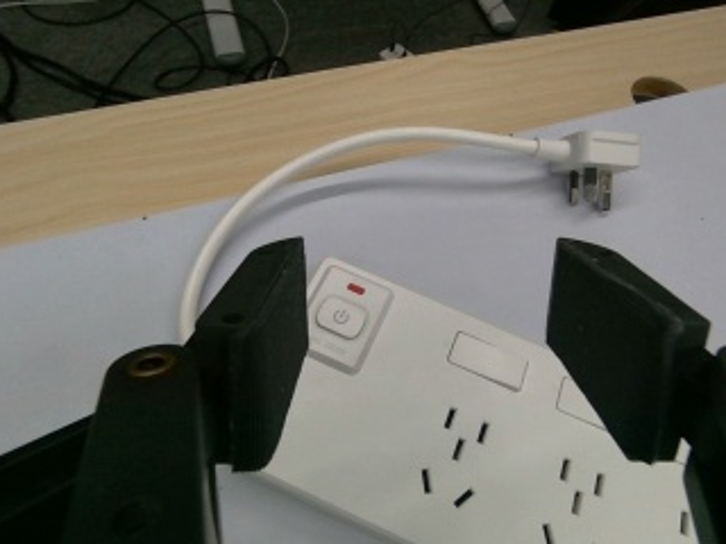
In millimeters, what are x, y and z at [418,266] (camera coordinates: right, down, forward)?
(27, -3, 233)

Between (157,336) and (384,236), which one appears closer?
(157,336)

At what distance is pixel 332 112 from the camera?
0.308m

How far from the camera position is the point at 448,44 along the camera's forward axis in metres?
1.298

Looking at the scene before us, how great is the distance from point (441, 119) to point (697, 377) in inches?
10.44

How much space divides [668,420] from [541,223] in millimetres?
187

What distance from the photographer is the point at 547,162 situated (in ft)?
0.887

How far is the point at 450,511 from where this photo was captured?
161mm

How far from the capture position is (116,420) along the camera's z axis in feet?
0.206

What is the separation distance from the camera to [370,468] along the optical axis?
166mm

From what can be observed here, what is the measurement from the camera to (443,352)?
18.6 centimetres

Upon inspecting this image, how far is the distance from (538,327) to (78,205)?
23.9 cm

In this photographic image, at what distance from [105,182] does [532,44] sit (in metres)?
0.300

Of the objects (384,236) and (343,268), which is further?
(384,236)

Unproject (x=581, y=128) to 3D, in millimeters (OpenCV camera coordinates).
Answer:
(130, -86, 283)

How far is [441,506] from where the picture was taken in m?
0.161

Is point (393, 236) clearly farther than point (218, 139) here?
No
